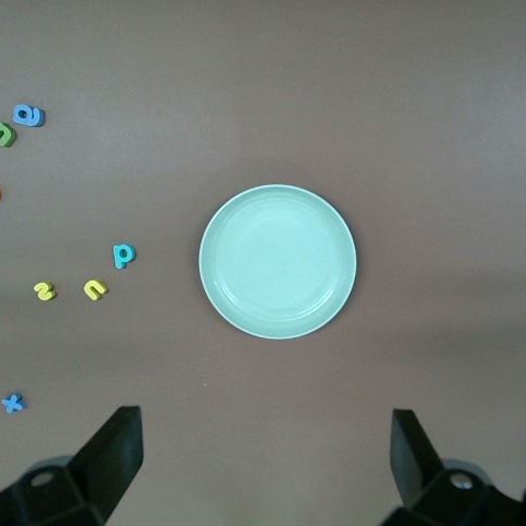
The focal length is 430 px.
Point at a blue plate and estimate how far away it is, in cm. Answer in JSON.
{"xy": [277, 256], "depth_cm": 55.4}
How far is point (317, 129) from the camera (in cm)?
53.0
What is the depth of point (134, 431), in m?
0.14
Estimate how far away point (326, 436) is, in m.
0.60
